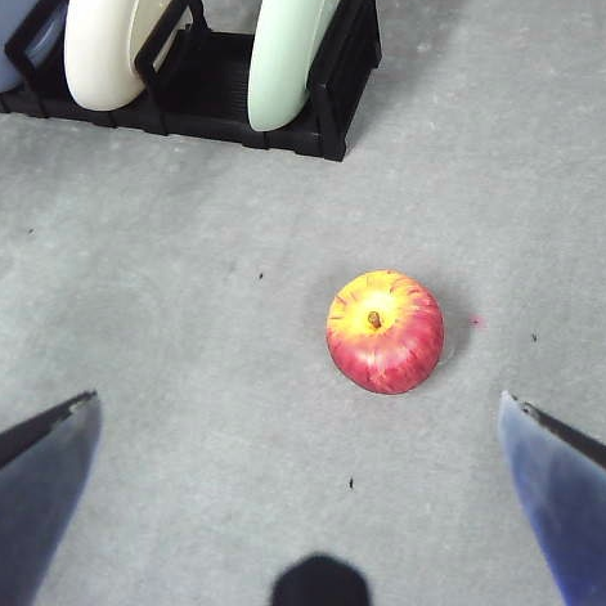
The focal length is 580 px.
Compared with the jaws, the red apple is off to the right.
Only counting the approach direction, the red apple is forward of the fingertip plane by 7.3 inches.
